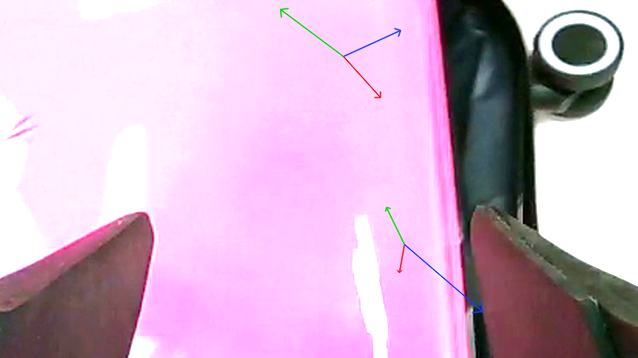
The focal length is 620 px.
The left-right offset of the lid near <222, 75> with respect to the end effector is 3.6 cm left.
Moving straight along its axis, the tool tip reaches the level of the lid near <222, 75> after 8.5 cm.
